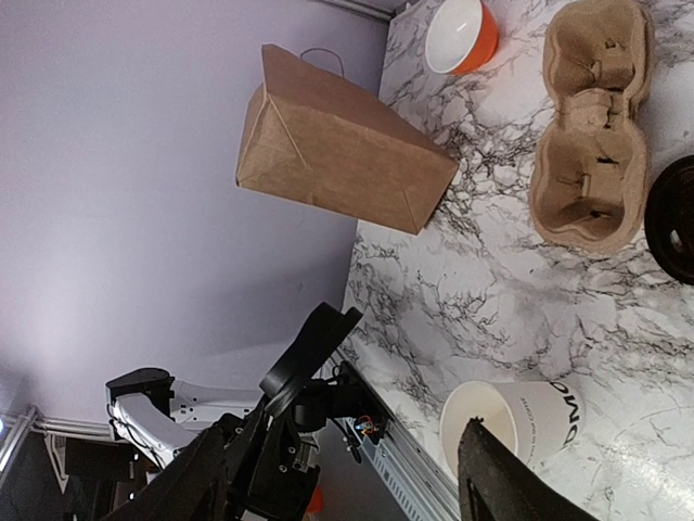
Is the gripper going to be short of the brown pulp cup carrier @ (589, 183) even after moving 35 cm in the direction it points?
no
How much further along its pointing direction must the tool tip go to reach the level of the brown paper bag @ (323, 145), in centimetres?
Close to 36.0 cm.
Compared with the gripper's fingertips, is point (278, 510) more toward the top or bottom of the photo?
Point (278, 510) is nearer the bottom of the photo than the gripper's fingertips.
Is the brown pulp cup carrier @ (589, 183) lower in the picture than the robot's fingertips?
No.
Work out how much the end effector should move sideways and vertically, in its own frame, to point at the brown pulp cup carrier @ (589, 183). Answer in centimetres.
Move 21.3 cm right and 2.8 cm up.
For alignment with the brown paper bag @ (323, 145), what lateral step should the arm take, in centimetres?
From here, 1.5 cm left.
